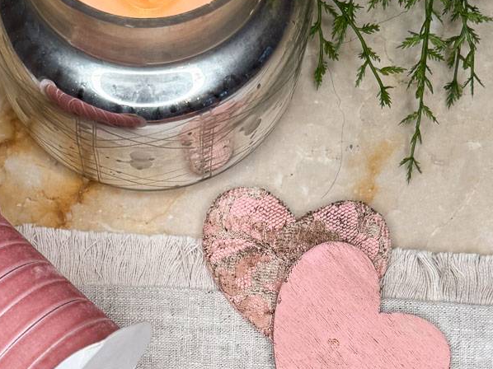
What distance is the silver mercury glass candle jar near x=148, y=59 from the camera at?
(A) 167.8 cm
(B) 59.6 cm
(C) 100.0 cm
B
How much distance lies between the pink wooden heart near x=277, y=245 and the silver mercury glass candle jar near x=148, y=59, point to point?
(A) 28.2 cm
(B) 10.4 cm
(C) 17.1 cm
B
Please determine how far apart the point at x=225, y=79 and the point at x=382, y=115 are.
(A) 10.1 cm
(B) 15.5 cm
A
What's the camera's distance to the point at x=382, y=115?
(A) 39.3 cm
(B) 68.8 cm
B
